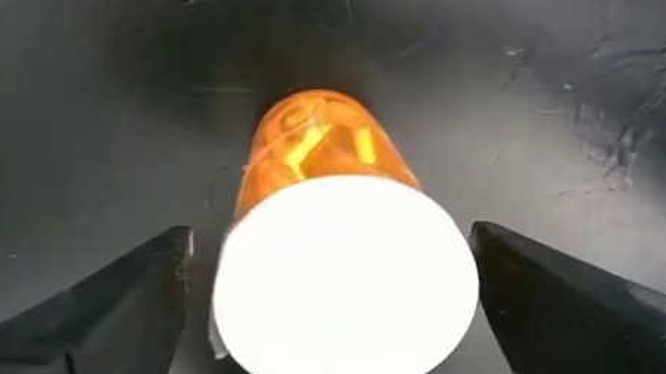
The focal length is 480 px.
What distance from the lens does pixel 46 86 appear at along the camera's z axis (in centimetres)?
12.3

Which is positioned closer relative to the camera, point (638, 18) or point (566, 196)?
point (638, 18)

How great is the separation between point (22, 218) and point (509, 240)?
0.449ft

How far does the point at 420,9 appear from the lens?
13.0cm

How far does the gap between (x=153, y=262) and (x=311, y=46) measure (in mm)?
75

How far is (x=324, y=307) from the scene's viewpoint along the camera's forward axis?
8.9 centimetres

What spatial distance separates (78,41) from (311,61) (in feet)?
0.204

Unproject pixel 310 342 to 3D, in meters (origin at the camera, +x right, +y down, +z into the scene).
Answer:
(-0.004, 0.029, 0.091)

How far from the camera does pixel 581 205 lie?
6.76 inches

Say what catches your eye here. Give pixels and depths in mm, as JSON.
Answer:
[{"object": "orange bottle", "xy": [329, 245], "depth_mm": 84}, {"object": "black mat", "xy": [3, 81], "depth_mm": 120}]

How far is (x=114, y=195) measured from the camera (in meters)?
0.141

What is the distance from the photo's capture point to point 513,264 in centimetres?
9.2

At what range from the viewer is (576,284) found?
3.04 inches

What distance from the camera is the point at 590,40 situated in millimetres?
143

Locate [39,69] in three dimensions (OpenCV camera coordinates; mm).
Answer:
(-79, -31, 120)

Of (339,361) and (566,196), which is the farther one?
(566,196)

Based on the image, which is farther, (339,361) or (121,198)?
(121,198)

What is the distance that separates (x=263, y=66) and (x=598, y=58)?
9.9cm
